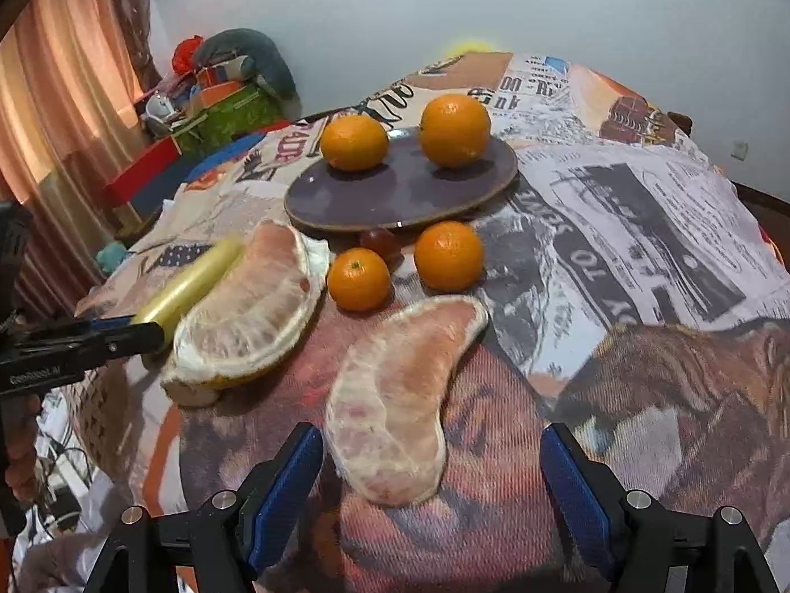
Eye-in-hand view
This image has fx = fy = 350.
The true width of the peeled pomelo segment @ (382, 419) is 4.2 centimetres.
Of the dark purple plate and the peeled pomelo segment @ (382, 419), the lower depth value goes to the peeled pomelo segment.
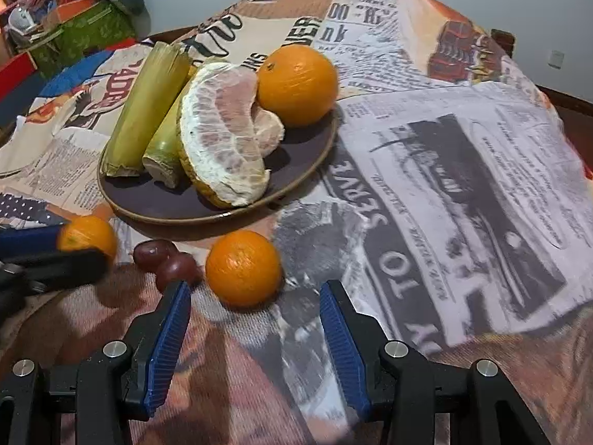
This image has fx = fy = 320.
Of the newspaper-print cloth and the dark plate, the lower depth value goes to the newspaper-print cloth.
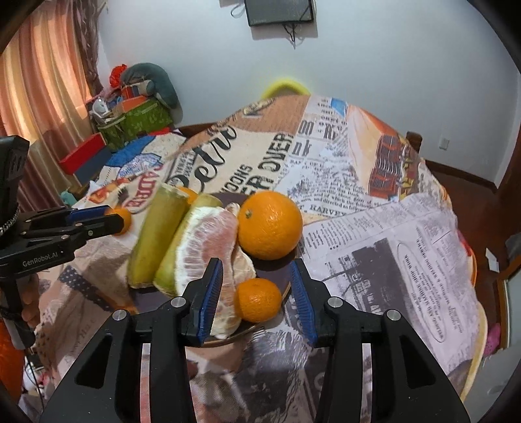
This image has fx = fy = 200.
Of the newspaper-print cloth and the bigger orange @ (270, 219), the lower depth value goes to the bigger orange.
